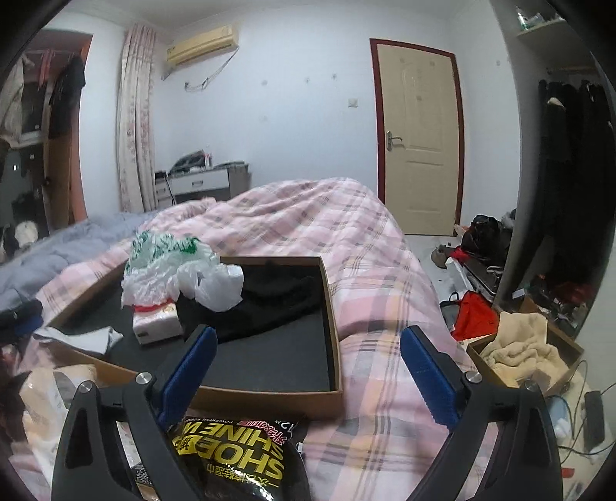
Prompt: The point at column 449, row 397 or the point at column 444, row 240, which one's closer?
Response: point at column 449, row 397

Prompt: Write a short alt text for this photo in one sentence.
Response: A cluttered bedroom with a shallow box of items resting on a pink checked bed.

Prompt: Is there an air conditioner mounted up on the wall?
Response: Yes, there is one.

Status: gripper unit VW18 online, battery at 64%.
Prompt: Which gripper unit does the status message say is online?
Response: Unit VW18

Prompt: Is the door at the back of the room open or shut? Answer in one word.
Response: Shut

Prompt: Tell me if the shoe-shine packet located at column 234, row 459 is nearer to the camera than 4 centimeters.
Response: No

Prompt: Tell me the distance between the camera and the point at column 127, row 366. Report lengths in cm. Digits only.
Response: 15.8

